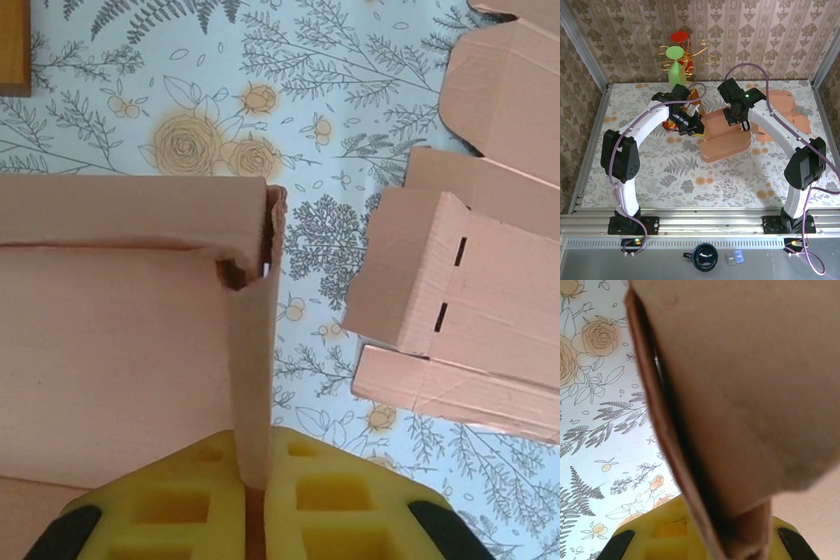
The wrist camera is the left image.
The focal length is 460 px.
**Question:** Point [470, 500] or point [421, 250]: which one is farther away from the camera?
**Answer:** From the camera's viewpoint, the farther of point [470, 500] and point [421, 250] is point [470, 500].

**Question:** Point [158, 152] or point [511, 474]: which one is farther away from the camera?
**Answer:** From the camera's viewpoint, the farther of point [158, 152] and point [511, 474] is point [511, 474].

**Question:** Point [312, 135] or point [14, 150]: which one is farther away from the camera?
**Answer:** From the camera's viewpoint, the farther of point [312, 135] and point [14, 150] is point [312, 135].

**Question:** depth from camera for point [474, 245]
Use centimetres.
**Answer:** From where the picture was taken, point [474, 245] is about 31.0 centimeters away.

